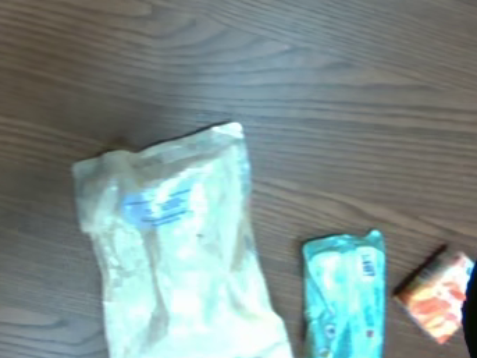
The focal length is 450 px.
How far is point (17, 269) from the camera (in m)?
0.39
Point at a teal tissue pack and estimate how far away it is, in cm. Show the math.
Position in the image: (342, 257)
Edges: (305, 298), (384, 298)
Span in the image = 384 - 305 = 79 px
Physical span ≈ 6.9 cm
Distance from the camera = focal length × physical span / span in the image = 450 × 6.9 / 79 = 39.3 cm
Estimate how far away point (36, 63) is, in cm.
38.0
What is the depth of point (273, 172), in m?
0.41
